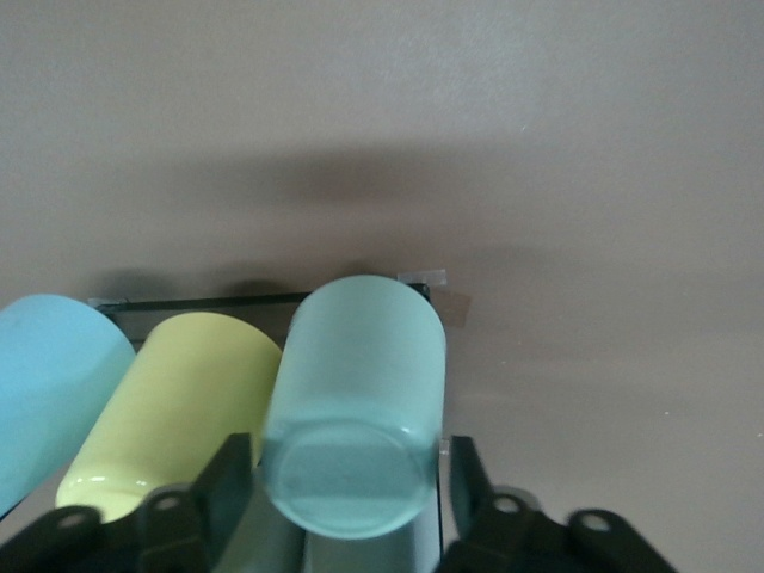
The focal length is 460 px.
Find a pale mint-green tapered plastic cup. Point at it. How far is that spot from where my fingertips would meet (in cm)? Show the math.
Where the fingertips would meet: pixel (354, 456), depth ≈ 16.4 cm
Pale mint-green tapered plastic cup: pixel (353, 424), depth ≈ 13.3 cm
Ahead = object depth - fingertip depth = 13.3 - 16.4 = -3.1 cm
Right of the fingertips ≈ 0.2 cm
Down from the fingertips ≈ -2.0 cm
Straight-line distance = √(ahead² + right² + down²) = √((-3.1)² + 0.2² + (-2.0)²) = 3.7 cm
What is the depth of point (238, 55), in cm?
24.8
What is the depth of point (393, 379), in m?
0.149
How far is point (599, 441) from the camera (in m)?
0.328
